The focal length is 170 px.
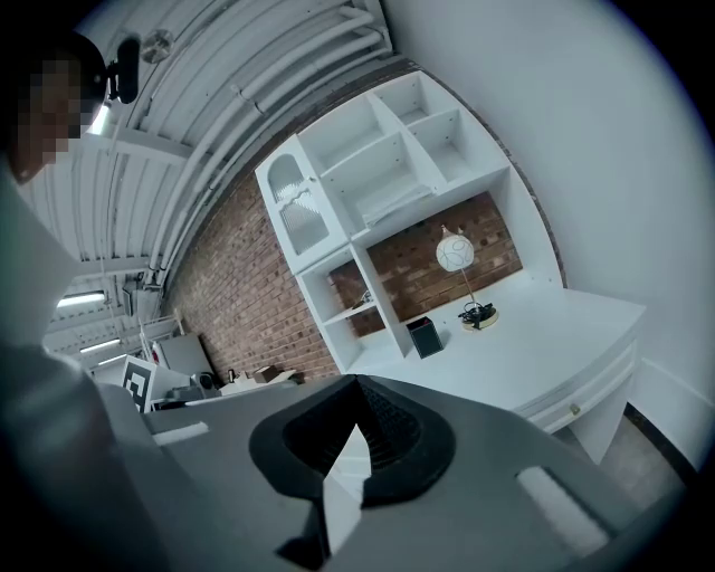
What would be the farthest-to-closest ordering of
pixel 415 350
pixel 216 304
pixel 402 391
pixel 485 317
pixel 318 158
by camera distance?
pixel 216 304 > pixel 318 158 > pixel 415 350 > pixel 485 317 > pixel 402 391

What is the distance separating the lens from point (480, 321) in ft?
1.760

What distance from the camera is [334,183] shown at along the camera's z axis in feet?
2.341

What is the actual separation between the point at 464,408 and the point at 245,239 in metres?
1.586

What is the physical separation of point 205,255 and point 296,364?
154.8 cm

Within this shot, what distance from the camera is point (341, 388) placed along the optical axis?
92 mm

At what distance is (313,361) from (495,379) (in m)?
1.105

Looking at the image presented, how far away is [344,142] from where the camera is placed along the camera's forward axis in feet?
2.575

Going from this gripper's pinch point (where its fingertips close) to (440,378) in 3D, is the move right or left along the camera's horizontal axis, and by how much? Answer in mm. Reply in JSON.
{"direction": "right", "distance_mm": 248}

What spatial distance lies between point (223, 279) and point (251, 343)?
66.6 cm

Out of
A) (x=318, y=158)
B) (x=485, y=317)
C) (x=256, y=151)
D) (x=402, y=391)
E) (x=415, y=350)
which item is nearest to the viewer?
(x=402, y=391)

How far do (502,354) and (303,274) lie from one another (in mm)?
770

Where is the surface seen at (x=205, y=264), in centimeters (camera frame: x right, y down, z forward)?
(-167.0, -27.4, 148.0)

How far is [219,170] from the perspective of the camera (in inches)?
42.79

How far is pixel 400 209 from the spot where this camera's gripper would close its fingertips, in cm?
57.4

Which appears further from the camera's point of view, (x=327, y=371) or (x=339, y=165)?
(x=327, y=371)

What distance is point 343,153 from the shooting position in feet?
2.665

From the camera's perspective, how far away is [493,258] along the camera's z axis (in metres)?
0.726

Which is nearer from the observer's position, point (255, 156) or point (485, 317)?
point (485, 317)

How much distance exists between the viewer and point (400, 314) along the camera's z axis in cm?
91.2

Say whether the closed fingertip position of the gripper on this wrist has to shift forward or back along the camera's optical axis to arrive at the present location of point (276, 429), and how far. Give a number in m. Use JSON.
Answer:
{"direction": "back", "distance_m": 0.055}

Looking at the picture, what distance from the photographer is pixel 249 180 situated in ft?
3.779

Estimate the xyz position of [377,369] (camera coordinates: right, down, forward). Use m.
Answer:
(0.079, 0.323, 0.643)

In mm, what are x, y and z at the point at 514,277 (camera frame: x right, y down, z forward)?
(761, -56, 647)

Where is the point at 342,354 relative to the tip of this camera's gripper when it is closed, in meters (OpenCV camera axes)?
(-0.062, 0.249, 0.642)

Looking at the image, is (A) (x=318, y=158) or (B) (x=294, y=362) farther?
(B) (x=294, y=362)

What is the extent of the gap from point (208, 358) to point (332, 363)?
77.57 inches
